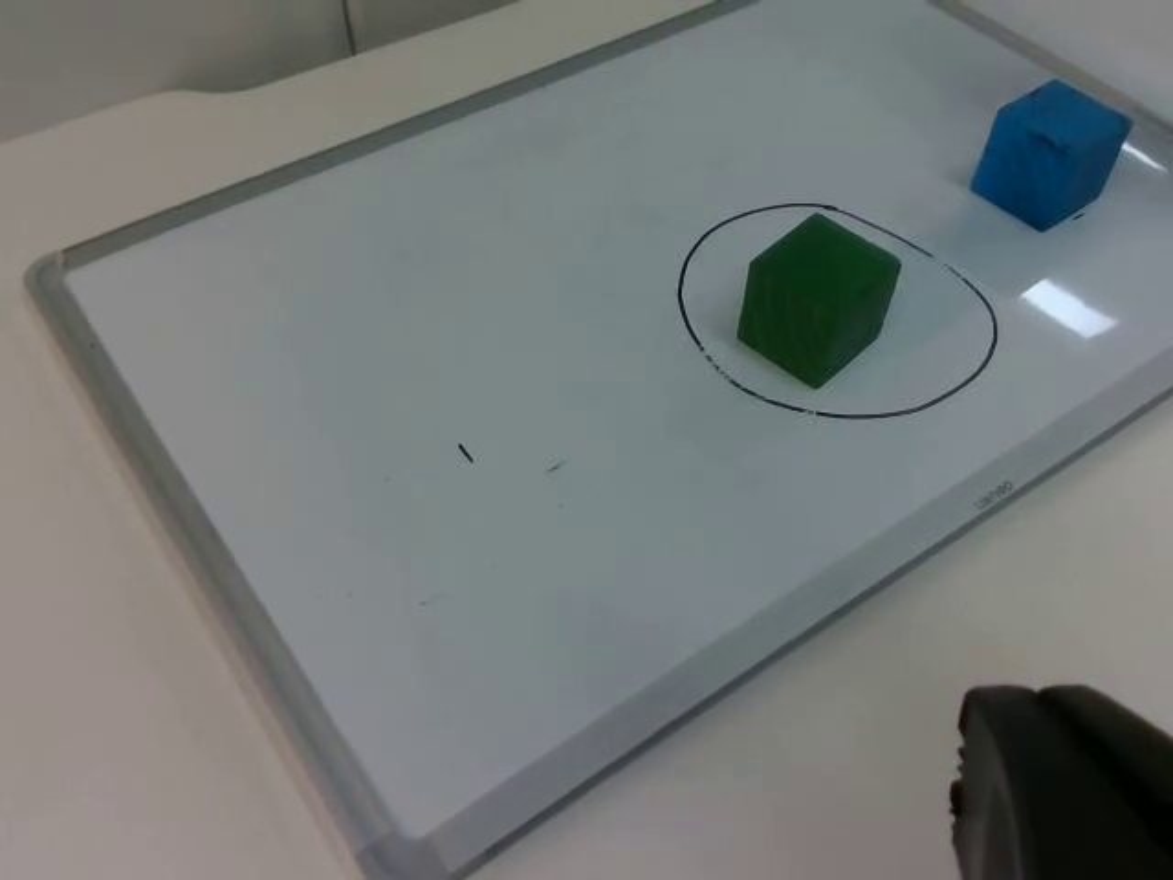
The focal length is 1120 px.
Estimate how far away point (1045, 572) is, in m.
0.459
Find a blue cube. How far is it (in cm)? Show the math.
Pixel: (1045, 153)
Opposite edges: (992, 125), (1104, 185)
Apparent span = √((1104 − 992)² + (185 − 125)²) = 127 px
Actual span ≈ 7.0 cm
Depth = focal length × actual span / apparent span = 1120 × 7.0 / 127 = 61.7 cm
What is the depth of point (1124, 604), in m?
0.450
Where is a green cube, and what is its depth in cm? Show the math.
Pixel: (818, 299)
Opposite edges: (773, 361), (855, 235)
Apparent span = √((855 − 773)² + (361 − 235)²) = 150 px
Actual span ≈ 6.6 cm
Depth = focal length × actual span / apparent span = 1120 × 6.6 / 150 = 49.3 cm
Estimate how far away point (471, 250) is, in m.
0.584
